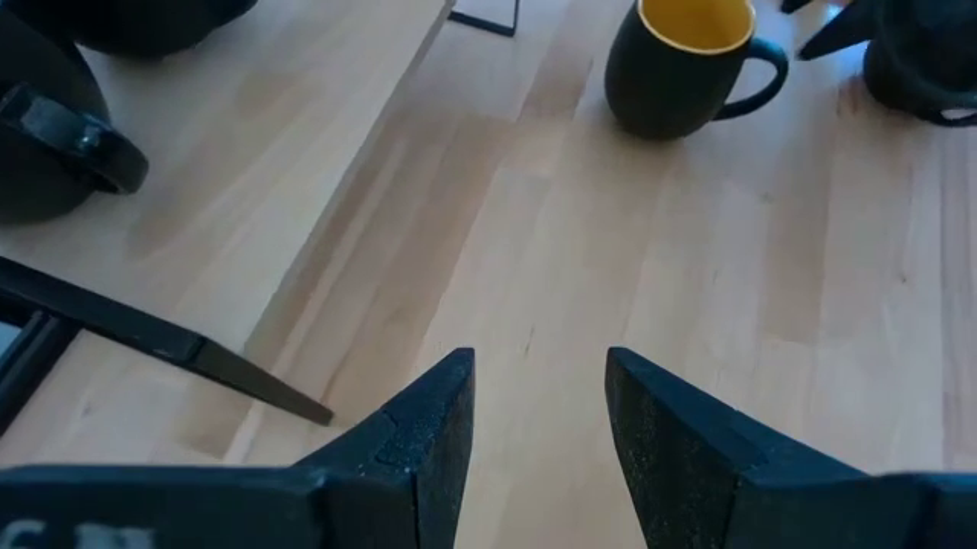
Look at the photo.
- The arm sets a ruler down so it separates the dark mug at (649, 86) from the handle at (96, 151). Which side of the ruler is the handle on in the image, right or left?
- Left
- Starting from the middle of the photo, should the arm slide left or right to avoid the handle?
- Right
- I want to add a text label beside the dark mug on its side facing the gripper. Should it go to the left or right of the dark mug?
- Left
